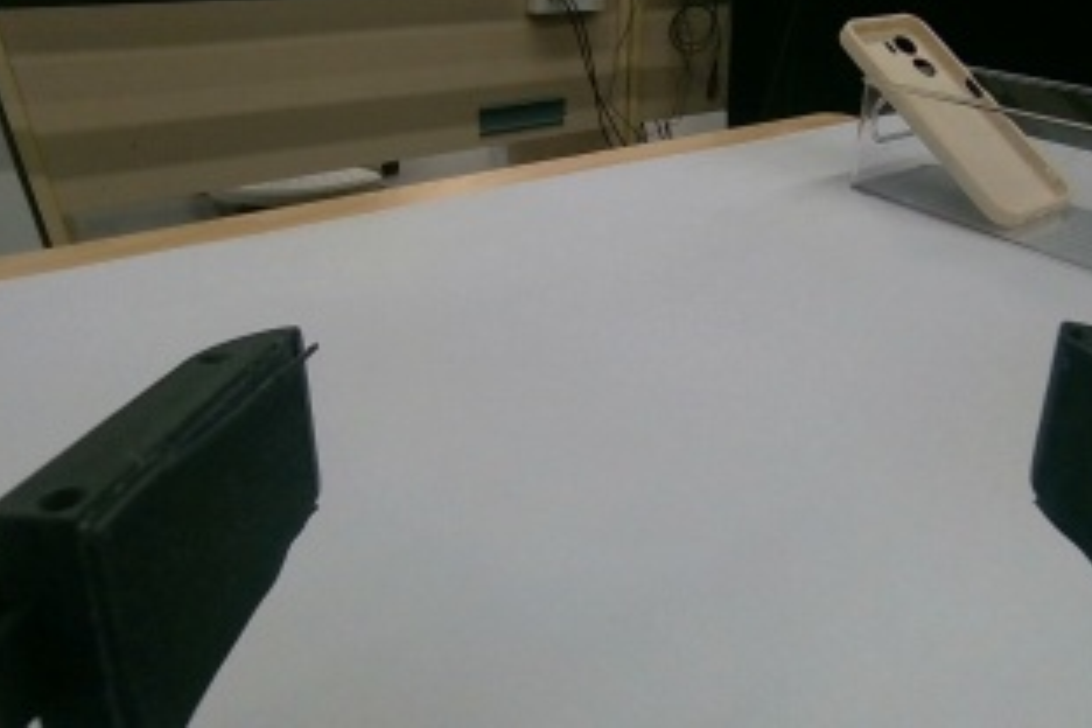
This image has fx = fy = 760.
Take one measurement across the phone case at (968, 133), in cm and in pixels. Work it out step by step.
True span ≈ 17.1 cm
Edge pixels: (867, 19), (1041, 216)
Span in pixels = √((1041 − 867)² + (216 − 19)²) = 263 px
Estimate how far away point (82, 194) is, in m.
1.279
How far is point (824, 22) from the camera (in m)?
1.471
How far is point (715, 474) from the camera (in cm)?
24.9
